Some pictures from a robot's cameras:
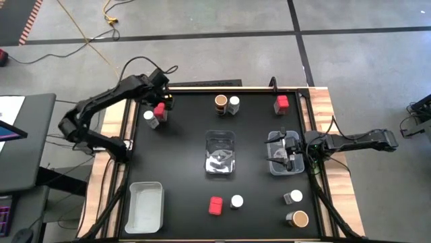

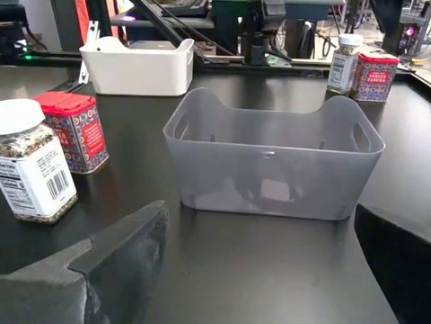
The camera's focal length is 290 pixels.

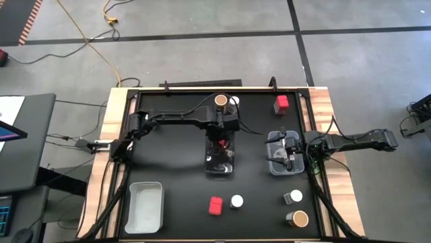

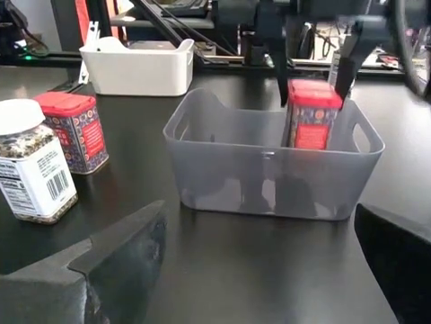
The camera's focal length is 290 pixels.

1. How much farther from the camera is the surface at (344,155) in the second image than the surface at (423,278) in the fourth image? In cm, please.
17.4 centimeters
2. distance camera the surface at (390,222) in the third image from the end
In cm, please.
~8.2 centimeters
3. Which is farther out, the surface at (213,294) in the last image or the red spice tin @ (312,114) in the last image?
the red spice tin @ (312,114) in the last image
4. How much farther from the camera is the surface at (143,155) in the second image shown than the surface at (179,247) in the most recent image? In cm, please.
12.7 centimeters
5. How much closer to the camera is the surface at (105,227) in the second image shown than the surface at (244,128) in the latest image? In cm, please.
9.6 centimeters
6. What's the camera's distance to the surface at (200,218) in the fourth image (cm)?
~30.3 centimeters
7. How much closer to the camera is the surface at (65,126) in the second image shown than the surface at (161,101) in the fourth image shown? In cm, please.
24.6 centimeters
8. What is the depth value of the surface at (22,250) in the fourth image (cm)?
~27.1 centimeters
